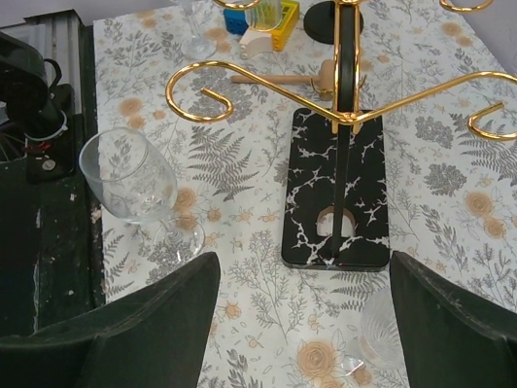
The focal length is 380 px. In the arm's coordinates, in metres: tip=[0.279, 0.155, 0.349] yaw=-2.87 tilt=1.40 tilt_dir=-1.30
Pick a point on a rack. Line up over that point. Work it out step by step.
Rack: at (297, 251)
Where the gripper would land: (304, 376)
Offset right in the picture ≈ -0.010 m
Offset up in the picture ≈ 0.146 m
Picture right, in the arm's axes = (cos(yaw), sin(yaw)) = (cos(-2.87), sin(-2.87)) = (-0.963, -0.268)
Picture up, in the arm's axes = (-sin(yaw), cos(yaw)) = (0.268, -0.963)
Move = offset right × picture right + offset up × picture up = -0.010 × (-0.963, -0.268) + 0.146 × (0.268, -0.963) = (0.049, -0.138) m
Goal = tip + move = (0.279, 0.155) + (0.049, -0.138) = (0.328, 0.017) m
Distance to move = √(0.049² + (-0.138)²) = 0.146 m
Lined up before moving (within 0.02 m)? 0.146 ≥ 0.02, so no
